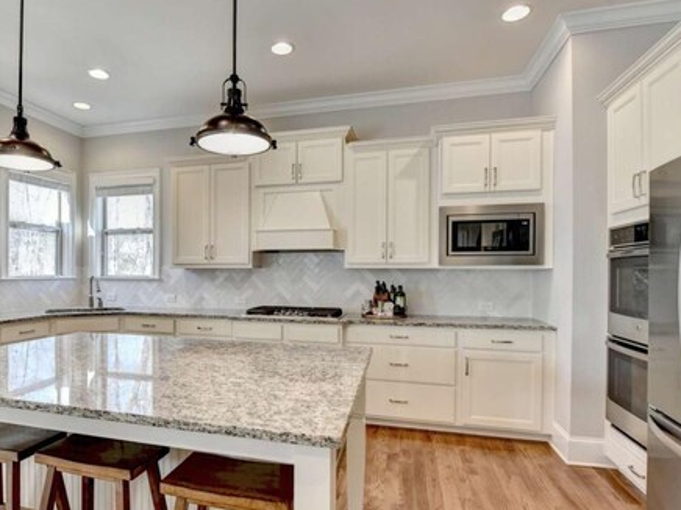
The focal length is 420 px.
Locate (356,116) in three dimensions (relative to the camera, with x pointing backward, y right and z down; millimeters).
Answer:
(-4140, 132, -1314)

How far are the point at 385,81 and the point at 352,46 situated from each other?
0.68 metres

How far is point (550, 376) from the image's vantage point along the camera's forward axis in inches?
127

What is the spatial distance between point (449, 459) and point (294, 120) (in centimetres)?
326

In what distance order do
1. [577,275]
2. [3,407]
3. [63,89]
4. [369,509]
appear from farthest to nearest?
[63,89]
[577,275]
[369,509]
[3,407]

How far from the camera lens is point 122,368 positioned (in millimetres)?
1593

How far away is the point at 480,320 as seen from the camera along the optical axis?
11.8 feet

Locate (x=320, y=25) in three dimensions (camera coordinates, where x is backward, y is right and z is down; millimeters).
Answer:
(-2927, -149, -1539)

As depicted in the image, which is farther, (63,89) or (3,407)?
(63,89)

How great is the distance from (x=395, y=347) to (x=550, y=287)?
48.6 inches

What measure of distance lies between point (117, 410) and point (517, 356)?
292 cm

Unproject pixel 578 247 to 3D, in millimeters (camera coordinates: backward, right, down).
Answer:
(-2966, 1535, -43)

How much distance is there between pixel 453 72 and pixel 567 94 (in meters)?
0.94

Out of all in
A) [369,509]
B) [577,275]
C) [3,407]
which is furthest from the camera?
[577,275]

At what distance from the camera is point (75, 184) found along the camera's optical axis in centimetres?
450

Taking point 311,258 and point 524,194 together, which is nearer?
point 524,194

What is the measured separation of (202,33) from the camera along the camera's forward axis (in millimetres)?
2938

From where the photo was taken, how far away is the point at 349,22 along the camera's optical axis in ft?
9.55

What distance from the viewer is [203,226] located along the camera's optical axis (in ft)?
13.4

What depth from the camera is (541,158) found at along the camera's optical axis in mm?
3405

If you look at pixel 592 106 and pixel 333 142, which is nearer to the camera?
pixel 592 106

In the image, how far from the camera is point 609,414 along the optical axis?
108 inches

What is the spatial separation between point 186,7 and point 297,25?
2.37 feet
